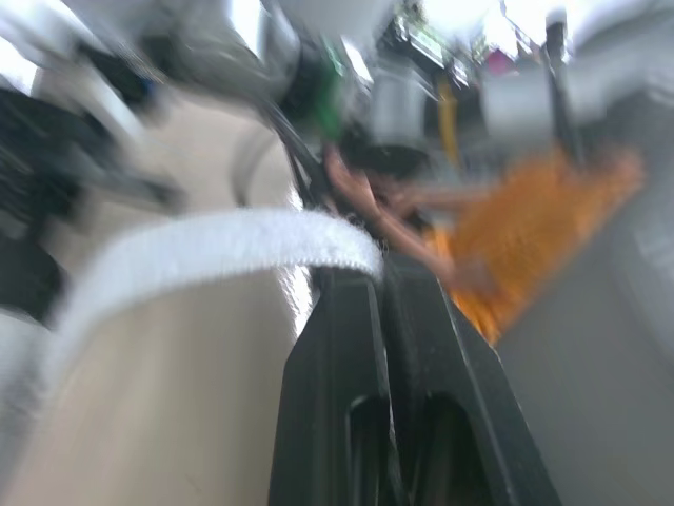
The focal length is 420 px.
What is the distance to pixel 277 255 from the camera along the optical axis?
0.249 feet

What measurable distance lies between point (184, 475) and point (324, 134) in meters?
0.212

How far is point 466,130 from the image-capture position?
289 millimetres

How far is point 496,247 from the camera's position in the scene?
94.2 cm

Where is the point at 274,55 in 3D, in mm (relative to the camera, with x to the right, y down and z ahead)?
(-36, -112, 235)

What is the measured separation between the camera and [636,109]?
24.5 cm

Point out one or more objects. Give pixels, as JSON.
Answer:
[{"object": "white strap", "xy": [212, 248]}]

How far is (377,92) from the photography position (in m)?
0.292

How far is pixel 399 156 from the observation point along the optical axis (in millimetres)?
302

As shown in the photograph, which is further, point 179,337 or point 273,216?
point 179,337

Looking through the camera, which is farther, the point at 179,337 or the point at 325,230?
the point at 179,337

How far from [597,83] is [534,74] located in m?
0.038

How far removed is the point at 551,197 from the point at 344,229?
92.9 cm

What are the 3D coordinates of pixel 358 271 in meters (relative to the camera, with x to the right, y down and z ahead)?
(0.004, 0.004, 0.075)

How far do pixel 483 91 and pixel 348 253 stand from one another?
0.253 metres

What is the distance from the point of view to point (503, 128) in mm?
280

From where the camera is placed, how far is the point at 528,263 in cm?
88.3

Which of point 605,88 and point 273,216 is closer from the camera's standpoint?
point 273,216
